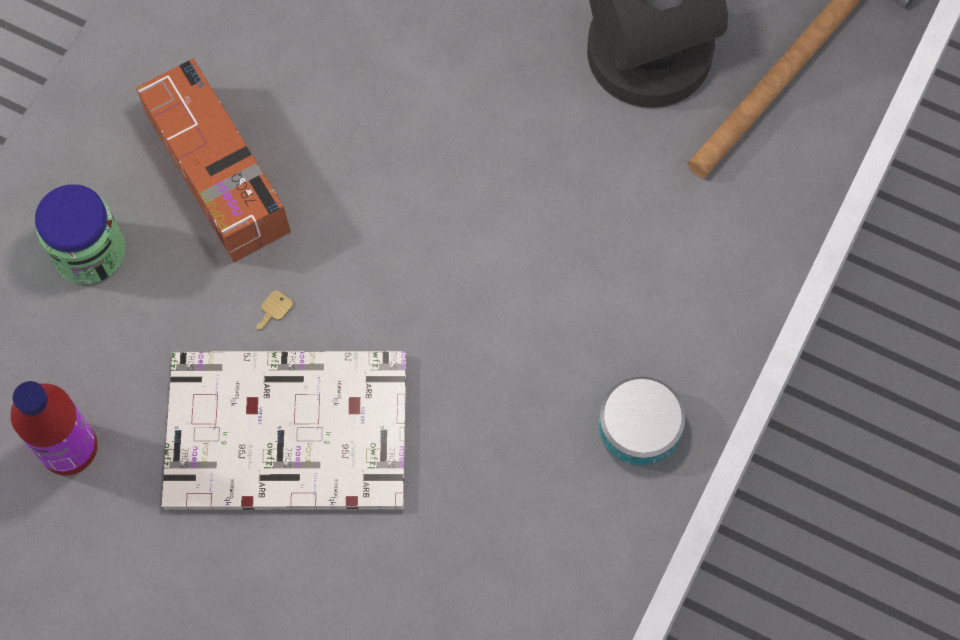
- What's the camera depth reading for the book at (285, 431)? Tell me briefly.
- Maybe 177cm.
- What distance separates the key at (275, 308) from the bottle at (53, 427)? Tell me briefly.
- 28cm
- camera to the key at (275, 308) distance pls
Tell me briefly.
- 183cm or so.
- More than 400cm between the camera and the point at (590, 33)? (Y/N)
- N.
